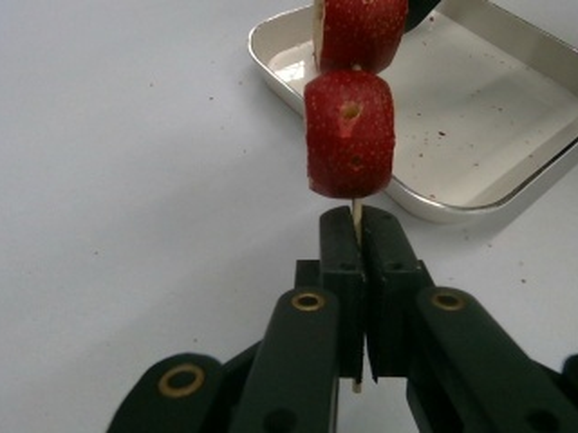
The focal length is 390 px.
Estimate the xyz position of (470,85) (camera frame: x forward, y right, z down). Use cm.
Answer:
(20.6, 9.9, -7.1)

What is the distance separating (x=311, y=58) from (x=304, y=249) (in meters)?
0.120

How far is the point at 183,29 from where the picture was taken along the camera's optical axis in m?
0.233

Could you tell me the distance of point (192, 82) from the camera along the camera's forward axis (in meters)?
0.205

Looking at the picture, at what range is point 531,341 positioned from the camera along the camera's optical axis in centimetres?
13.0

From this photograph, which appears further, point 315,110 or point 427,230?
point 427,230

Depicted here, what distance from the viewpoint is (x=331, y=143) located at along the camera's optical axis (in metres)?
0.074

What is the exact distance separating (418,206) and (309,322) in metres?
0.096

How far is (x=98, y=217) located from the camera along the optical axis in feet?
0.515

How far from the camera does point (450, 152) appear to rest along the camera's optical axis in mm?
177

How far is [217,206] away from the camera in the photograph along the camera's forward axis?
16.1 cm

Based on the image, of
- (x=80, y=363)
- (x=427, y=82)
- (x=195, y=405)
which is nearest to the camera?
(x=195, y=405)

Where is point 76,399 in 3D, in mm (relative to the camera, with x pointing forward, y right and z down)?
(120, -63, 55)

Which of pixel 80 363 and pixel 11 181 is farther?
pixel 11 181

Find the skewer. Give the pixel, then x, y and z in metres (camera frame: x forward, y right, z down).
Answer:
[356,215], at (0.090, 0.016, 0.000)

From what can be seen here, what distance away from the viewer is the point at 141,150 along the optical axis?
178mm

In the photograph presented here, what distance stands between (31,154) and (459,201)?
7.26 inches

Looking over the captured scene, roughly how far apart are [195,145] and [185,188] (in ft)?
0.082
